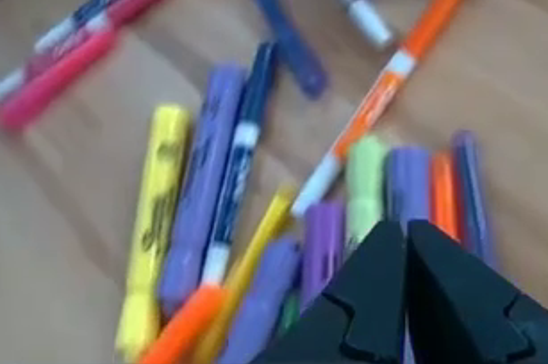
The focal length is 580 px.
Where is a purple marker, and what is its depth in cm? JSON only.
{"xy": [225, 81], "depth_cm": 29.1}
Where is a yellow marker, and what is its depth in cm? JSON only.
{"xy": [138, 329], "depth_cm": 25.4}
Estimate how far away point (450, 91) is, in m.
0.27
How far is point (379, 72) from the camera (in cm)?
28.1
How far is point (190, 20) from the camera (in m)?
0.33
